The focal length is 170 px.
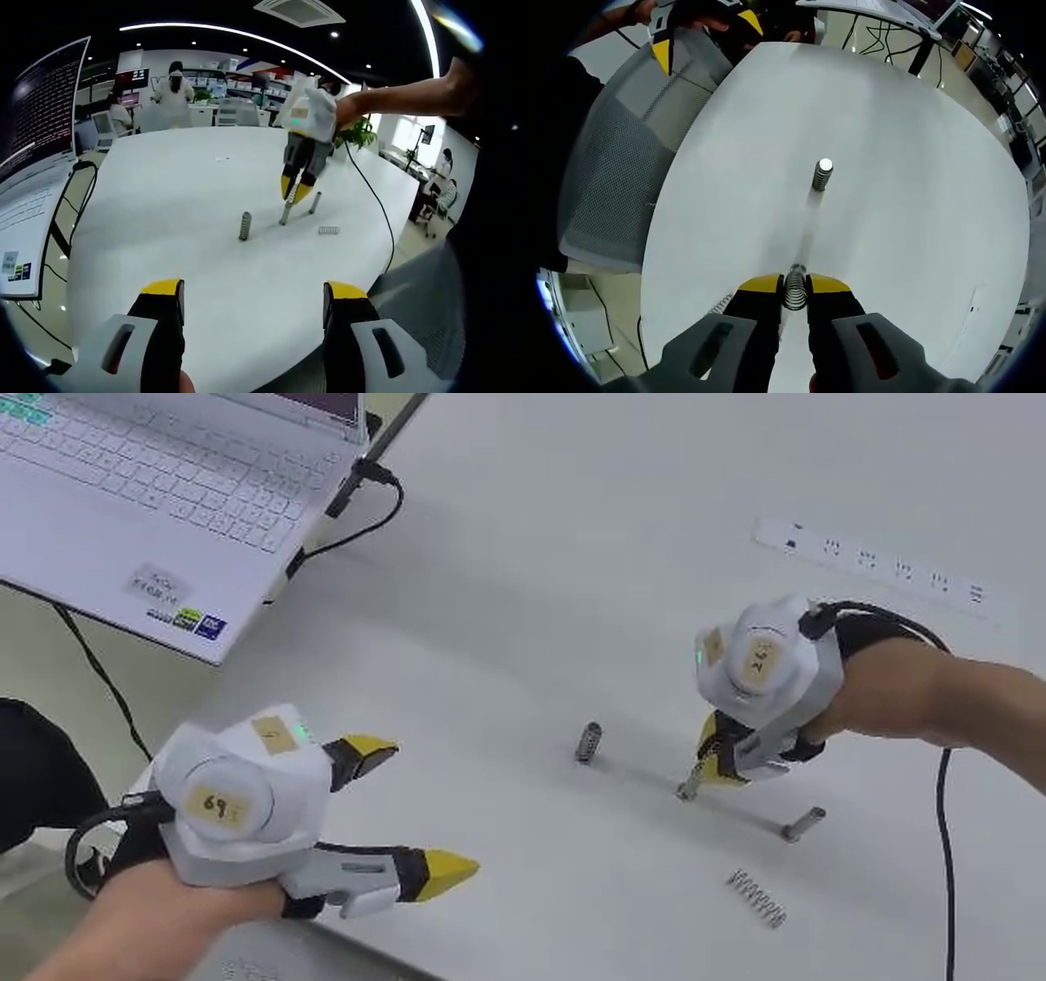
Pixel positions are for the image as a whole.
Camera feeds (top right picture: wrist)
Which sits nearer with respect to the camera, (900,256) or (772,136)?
(900,256)

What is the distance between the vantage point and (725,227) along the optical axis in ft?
0.63

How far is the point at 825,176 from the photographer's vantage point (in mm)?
154

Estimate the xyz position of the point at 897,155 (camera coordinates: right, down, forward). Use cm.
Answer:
(14.9, -6.2, 20.5)

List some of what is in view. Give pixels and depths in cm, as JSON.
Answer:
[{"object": "held spring", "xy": [795, 288], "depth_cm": 10.6}]

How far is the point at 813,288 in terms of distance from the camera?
0.296 ft

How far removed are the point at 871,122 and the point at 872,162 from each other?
68 millimetres

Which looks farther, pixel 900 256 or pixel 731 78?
pixel 731 78

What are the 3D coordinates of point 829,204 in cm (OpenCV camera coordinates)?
(4.3, 0.5, 19.3)

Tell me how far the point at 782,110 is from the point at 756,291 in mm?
230

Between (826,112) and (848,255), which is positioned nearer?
(848,255)

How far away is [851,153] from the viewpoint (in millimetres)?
207

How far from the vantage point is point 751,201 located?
0.20m

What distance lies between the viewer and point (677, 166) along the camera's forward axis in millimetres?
217

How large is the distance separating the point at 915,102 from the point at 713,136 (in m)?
0.37

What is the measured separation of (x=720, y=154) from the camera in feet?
0.71

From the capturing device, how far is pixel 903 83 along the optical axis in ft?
0.80

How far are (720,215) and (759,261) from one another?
0.07 meters
